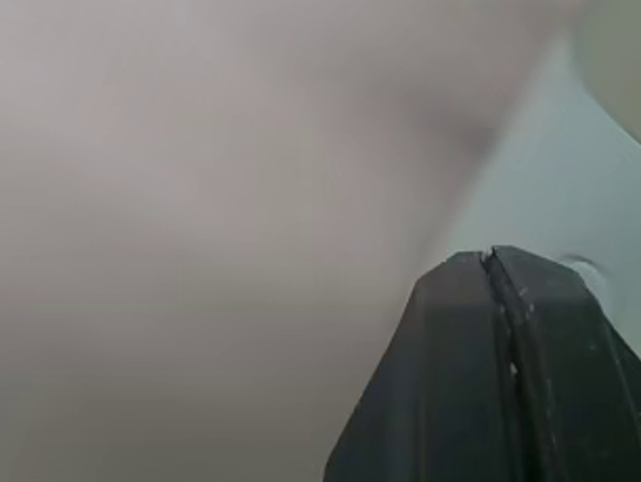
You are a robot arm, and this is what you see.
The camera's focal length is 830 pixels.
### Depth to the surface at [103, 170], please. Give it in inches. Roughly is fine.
The depth is 6 inches.

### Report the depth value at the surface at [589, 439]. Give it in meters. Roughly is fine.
Looks like 0.06 meters.

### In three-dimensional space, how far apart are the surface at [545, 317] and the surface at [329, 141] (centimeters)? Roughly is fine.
approx 11 centimeters

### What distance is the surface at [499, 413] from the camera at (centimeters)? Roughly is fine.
It's roughly 6 centimeters from the lens.

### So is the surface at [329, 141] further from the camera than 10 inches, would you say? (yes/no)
no

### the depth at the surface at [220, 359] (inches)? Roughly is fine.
Somewhere near 5 inches.

